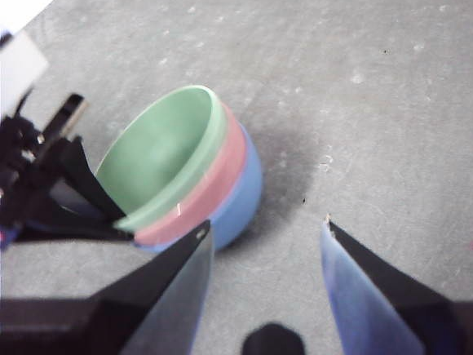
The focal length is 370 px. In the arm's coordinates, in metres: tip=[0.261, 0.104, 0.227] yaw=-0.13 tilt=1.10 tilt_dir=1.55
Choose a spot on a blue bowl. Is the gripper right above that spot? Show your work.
Blue bowl: pixel (246, 193)
Going straight down, the gripper lands: below the image
Gap right in the image ≈ -0.044 m
Gap up in the image ≈ 0.112 m
Image right, in the arm's axes = (cos(yaw), sin(yaw)) = (cos(-0.13), sin(-0.13)) = (0.992, -0.130)
Image up, in the arm's axes = (-sin(yaw), cos(yaw)) = (0.130, 0.992)
Move = gap right × image right + gap up × image up = -0.044 × (0.992, -0.130) + 0.112 × (0.130, 0.992) = (-0.029, 0.117) m
New position = tip + move = (0.261, 0.104) + (-0.029, 0.117) = (0.232, 0.221) m
Length of the move = √((-0.029)² + 0.117²) = 0.121 m
Lined up (within 0.02 m)? 0.121 ≥ 0.02, so no
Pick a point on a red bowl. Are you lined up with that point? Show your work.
Red bowl: pixel (222, 177)
Going straight down, the gripper lands: below the image
Gap right in the image ≈ -0.057 m
Gap up in the image ≈ 0.110 m
Image right, in the arm's axes = (cos(yaw), sin(yaw)) = (cos(-0.13), sin(-0.13)) = (0.992, -0.130)
Image up, in the arm's axes = (-sin(yaw), cos(yaw)) = (0.130, 0.992)
Move = gap right × image right + gap up × image up = -0.057 × (0.992, -0.130) + 0.110 × (0.130, 0.992) = (-0.042, 0.117) m
New position = tip + move = (0.261, 0.104) + (-0.042, 0.117) = (0.219, 0.221) m
Length of the move = √((-0.042)² + 0.117²) = 0.124 m
Lined up (within 0.02 m)? 0.124 ≥ 0.02, so no
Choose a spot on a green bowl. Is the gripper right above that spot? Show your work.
Green bowl: pixel (159, 155)
Going straight down, the gripper lands: below the image
Gap right in the image ≈ -0.144 m
Gap up in the image ≈ 0.184 m
Image right, in the arm's axes = (cos(yaw), sin(yaw)) = (cos(-0.13), sin(-0.13)) = (0.992, -0.130)
Image up, in the arm's axes = (-sin(yaw), cos(yaw)) = (0.130, 0.992)
Move = gap right × image right + gap up × image up = -0.144 × (0.992, -0.130) + 0.184 × (0.130, 0.992) = (-0.119, 0.201) m
New position = tip + move = (0.261, 0.104) + (-0.119, 0.201) = (0.142, 0.305) m
Length of the move = √((-0.119)² + 0.201²) = 0.234 m
Lined up (within 0.02 m)? 0.234 ≥ 0.02, so no
